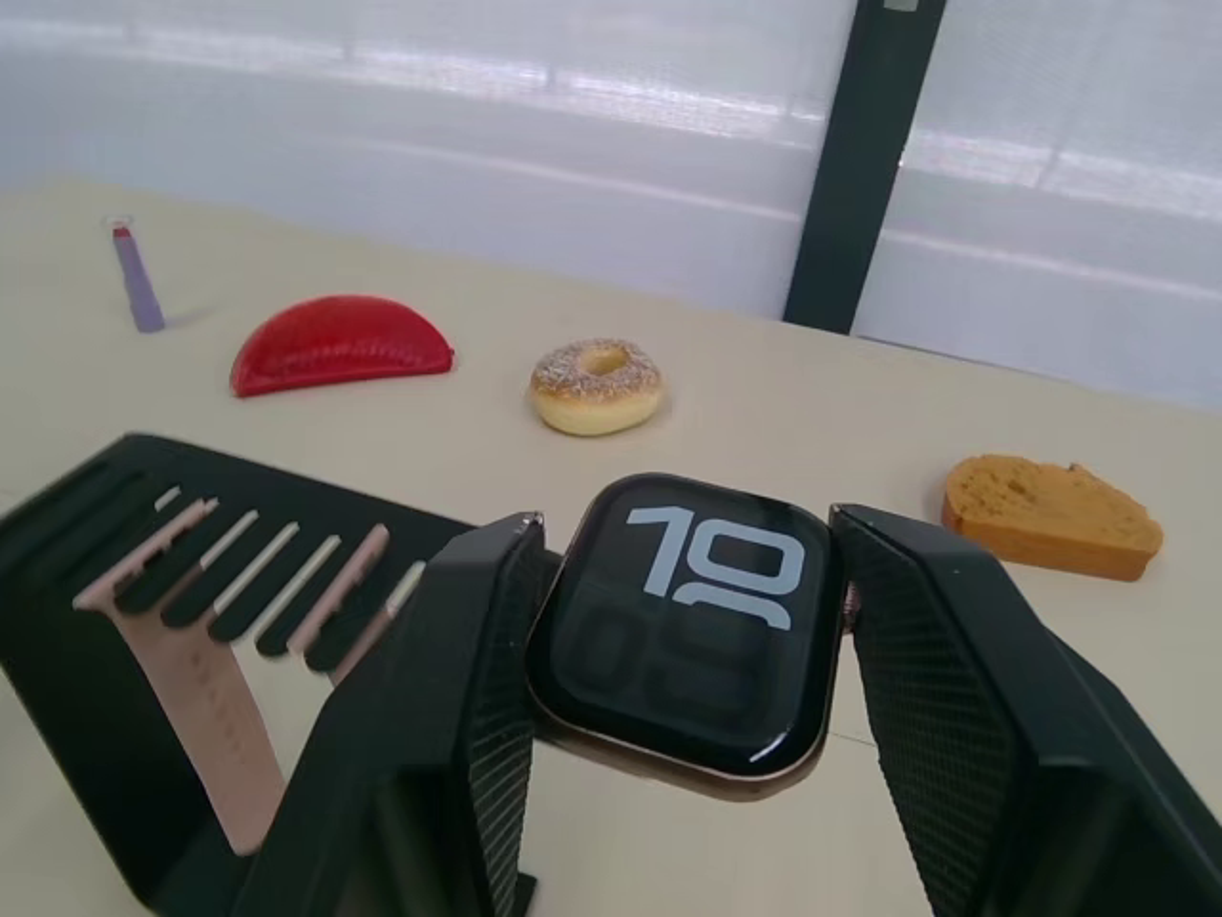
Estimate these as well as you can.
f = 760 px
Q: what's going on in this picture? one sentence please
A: a black gripper is holding a smartwatch with big grey digits over a pale table, with a donut, a slice of bread, a shiny red half-moon item and a small purple tube behind it.
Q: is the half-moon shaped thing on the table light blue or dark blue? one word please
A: red
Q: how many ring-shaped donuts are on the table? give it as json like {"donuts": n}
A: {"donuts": 1}
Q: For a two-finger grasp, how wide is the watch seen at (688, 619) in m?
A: approximately 0.04 m
